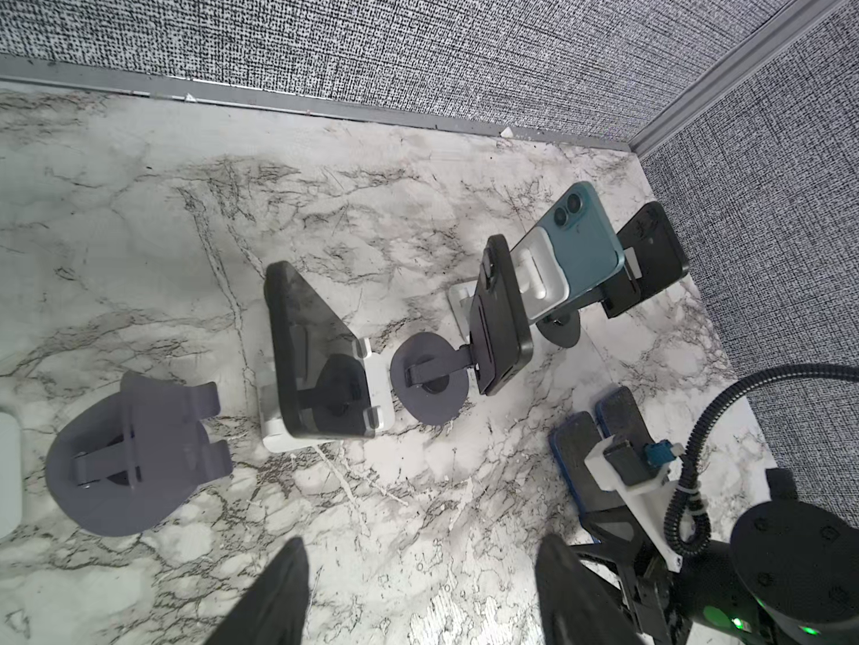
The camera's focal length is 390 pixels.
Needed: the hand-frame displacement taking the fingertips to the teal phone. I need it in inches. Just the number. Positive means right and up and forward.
[+5.1, +0.4, +9.5]

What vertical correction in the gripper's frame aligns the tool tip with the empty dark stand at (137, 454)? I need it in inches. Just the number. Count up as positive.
-1.5

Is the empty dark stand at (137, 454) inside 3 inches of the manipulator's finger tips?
no

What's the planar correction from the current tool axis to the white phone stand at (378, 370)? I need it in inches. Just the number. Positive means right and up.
[-1.3, -3.7]

